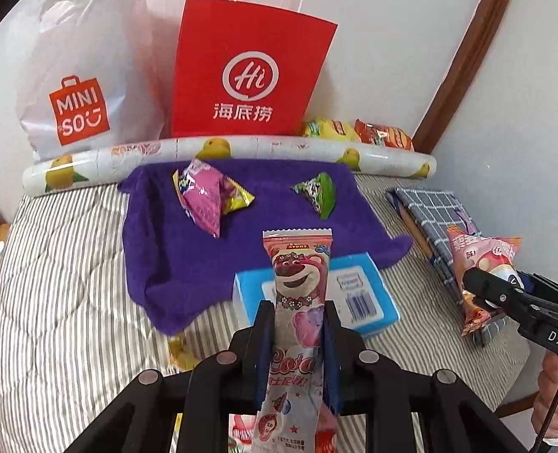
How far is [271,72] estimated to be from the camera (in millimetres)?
340

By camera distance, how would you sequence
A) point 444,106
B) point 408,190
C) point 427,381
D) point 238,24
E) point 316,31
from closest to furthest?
point 427,381 → point 238,24 → point 316,31 → point 408,190 → point 444,106

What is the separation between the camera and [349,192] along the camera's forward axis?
1.365 feet

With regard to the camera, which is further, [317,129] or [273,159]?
[317,129]

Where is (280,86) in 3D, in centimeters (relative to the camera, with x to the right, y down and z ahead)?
(0.0, -22.2, 36.6)

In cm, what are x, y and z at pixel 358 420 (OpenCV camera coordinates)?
(8.1, 20.3, 20.3)

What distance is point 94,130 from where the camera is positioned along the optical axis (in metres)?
0.28

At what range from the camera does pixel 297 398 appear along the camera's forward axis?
0.08 meters

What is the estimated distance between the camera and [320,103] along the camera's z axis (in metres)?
0.54

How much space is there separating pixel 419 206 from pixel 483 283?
1.062 feet

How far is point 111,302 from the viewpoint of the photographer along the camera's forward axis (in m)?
0.23

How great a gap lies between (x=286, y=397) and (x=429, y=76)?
78.5 centimetres

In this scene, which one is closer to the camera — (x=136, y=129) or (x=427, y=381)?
(x=427, y=381)

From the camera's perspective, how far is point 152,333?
223mm

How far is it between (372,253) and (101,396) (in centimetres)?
36.0

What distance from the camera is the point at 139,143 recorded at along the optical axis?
1.058 feet

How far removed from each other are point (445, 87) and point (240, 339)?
2.678ft

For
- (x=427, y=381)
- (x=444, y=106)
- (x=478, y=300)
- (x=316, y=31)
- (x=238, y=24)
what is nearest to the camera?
(x=427, y=381)

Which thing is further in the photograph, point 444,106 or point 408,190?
point 444,106

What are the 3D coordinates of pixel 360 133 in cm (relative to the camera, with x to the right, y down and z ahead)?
(19.9, -23.3, 58.7)

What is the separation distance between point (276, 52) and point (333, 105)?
0.913 feet

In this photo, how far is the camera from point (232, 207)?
1.109 feet

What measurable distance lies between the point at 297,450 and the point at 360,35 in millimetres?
637
